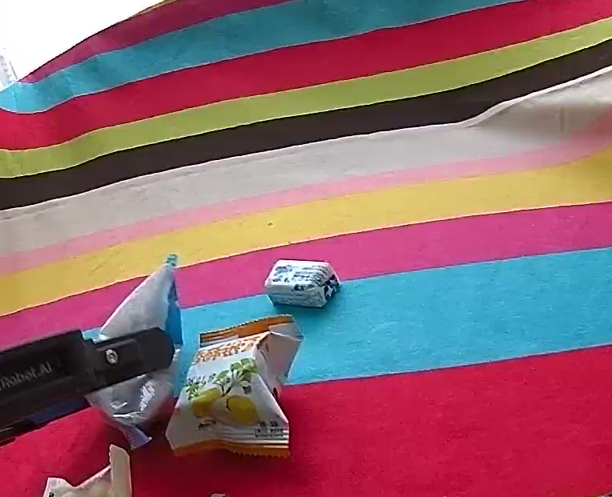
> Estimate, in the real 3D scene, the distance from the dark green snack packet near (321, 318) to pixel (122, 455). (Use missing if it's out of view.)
missing
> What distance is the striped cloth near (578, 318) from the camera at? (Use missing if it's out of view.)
194 mm
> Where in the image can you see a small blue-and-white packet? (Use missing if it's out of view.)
(302, 283)
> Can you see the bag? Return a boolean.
True
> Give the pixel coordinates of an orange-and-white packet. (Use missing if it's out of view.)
(230, 398)
